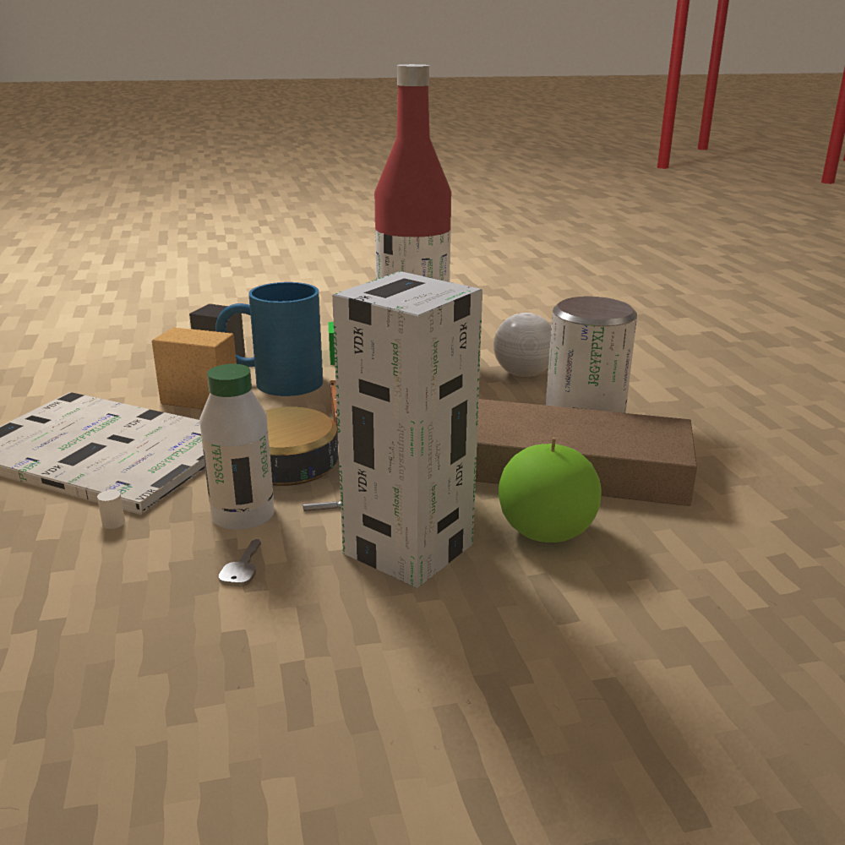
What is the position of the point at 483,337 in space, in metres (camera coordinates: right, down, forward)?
(0.072, -0.100, 1.009)

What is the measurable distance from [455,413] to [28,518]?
341mm

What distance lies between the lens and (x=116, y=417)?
782 mm

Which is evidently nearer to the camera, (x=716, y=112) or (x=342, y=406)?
(x=342, y=406)

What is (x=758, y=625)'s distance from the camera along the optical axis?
537 mm

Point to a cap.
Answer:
(111, 509)

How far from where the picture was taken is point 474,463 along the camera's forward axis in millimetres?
586

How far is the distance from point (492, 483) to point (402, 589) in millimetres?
158

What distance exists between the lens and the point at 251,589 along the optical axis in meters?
0.57

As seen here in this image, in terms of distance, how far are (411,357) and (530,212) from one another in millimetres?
1216

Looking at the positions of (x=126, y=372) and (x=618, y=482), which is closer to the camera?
(x=618, y=482)

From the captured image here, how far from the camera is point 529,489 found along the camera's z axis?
58.7 centimetres

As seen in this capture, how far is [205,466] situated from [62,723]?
21.2 centimetres

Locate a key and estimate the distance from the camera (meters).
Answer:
[241,568], 0.583 meters

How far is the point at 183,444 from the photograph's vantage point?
2.404 feet

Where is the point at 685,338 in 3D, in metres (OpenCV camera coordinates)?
(0.311, -0.099, 1.011)

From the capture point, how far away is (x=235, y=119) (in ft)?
9.87

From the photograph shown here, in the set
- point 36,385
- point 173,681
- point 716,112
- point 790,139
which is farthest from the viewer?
point 716,112

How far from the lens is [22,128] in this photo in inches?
108.62
